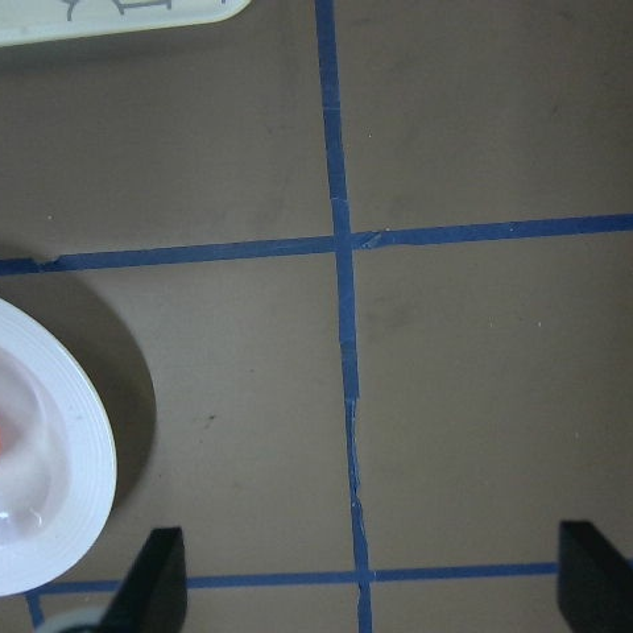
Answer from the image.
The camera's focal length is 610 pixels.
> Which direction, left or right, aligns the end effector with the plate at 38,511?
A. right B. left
B
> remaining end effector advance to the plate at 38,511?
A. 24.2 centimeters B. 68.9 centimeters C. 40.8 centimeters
A
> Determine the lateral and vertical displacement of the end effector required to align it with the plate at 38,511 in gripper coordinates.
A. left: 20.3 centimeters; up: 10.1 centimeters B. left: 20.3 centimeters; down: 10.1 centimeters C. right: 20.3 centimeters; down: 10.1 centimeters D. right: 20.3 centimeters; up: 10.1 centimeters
B
